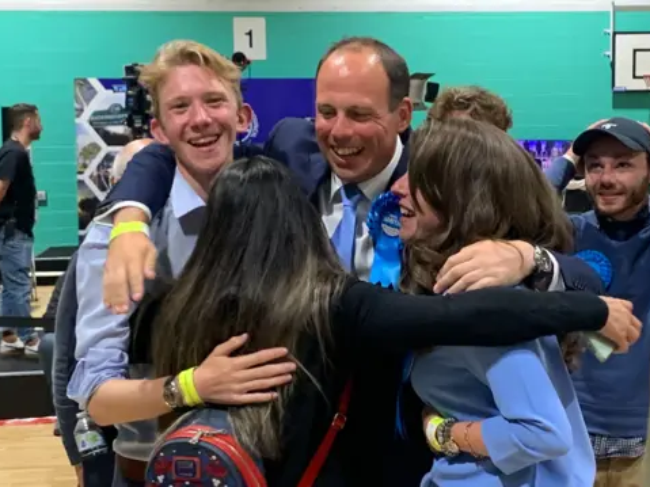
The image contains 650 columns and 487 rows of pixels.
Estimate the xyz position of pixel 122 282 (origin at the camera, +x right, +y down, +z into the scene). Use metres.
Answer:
(-0.36, 0.07, 1.48)

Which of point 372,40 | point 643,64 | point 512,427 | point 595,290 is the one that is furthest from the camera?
point 643,64

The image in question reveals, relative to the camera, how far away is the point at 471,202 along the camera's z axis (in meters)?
1.48

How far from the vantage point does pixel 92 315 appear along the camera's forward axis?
1.65 meters

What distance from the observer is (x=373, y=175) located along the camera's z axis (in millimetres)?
1993

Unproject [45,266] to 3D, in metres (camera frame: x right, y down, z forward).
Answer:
(-3.20, 0.26, 9.60)

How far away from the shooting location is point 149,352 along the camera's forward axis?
165 centimetres

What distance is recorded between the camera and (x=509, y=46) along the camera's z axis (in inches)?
439

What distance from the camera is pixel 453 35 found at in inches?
438

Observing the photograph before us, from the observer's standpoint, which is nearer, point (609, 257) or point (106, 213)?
point (106, 213)

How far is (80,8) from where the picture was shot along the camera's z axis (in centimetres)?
1081

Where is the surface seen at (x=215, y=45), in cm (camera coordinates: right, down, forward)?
(-144, -260, 1096)

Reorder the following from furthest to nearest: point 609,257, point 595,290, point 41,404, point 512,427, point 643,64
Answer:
point 643,64 → point 41,404 → point 609,257 → point 595,290 → point 512,427

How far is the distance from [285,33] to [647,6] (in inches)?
191

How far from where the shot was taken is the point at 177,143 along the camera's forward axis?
1.88m

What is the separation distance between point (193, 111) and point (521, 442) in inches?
39.7

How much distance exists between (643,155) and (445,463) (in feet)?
4.52

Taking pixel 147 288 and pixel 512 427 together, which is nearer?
pixel 512 427

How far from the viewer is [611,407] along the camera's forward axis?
7.89 ft

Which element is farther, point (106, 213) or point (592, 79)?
point (592, 79)

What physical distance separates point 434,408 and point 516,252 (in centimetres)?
31

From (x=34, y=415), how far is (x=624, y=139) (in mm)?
4586

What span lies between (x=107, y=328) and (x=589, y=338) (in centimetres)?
91
